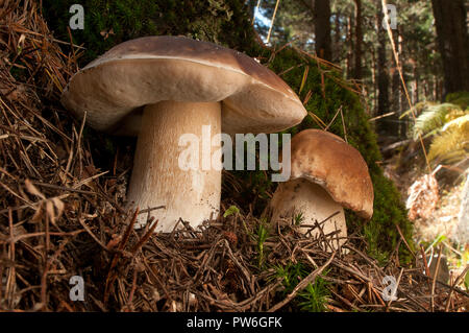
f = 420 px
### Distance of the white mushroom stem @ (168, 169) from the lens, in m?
0.279m

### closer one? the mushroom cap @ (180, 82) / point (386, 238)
the mushroom cap @ (180, 82)

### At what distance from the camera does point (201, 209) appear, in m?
0.278m

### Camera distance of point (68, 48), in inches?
12.3in

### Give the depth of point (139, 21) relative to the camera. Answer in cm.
32.3cm

